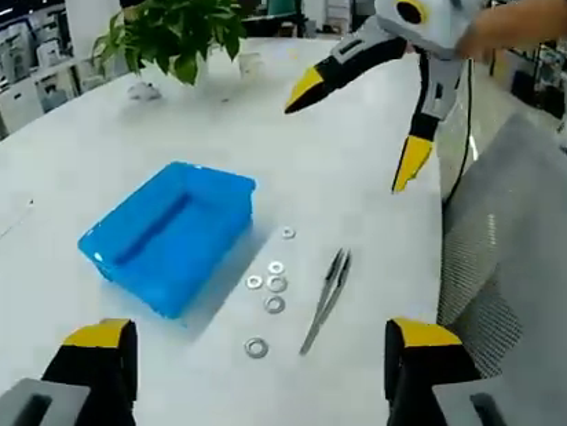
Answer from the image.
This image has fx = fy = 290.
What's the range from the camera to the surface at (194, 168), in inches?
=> The distance between the lens and the surface at (194, 168) is 13.4 inches.
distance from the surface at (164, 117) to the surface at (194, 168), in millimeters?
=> The estimated distance from the surface at (194, 168) to the surface at (164, 117) is 349 millimeters.
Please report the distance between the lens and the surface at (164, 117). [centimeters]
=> The range from the camera to the surface at (164, 117) is 60.1 centimeters.
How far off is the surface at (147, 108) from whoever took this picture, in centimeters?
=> The distance from the camera to the surface at (147, 108) is 66.2 centimeters.
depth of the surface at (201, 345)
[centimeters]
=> In this image, the depth of the surface at (201, 345) is roughly 22.2 centimeters.
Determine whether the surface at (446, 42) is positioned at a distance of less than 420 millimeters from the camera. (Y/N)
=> Y
